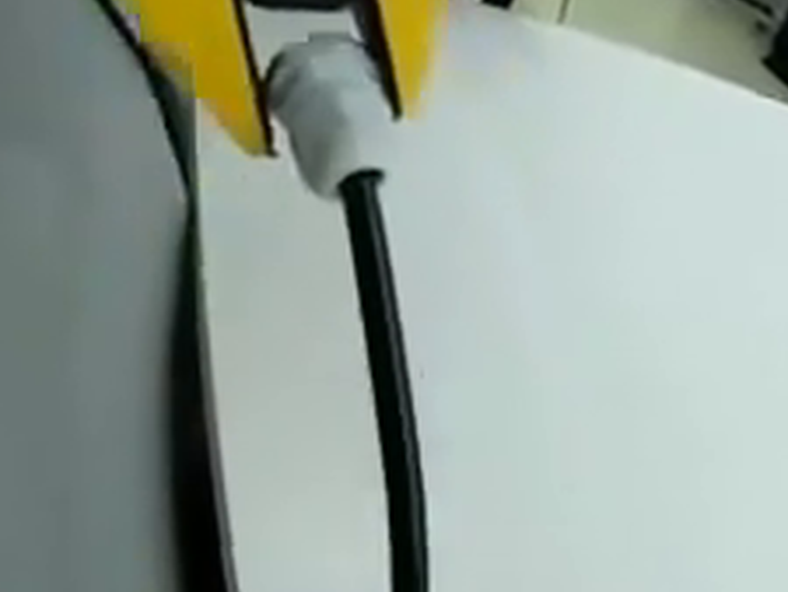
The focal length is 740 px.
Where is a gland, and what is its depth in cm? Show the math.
Position in the image: (313, 113)
Opposite edges: (289, 136), (377, 85)
Apparent span = √((377 - 289)² + (136 - 85)²) = 102 px
Real span ≈ 1.8 cm
Distance from the camera = focal length · real span / apparent span = 740 · 1.8 / 102 = 13.1 cm
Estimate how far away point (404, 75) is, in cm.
13.1
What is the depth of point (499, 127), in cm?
54.0
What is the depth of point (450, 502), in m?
0.345
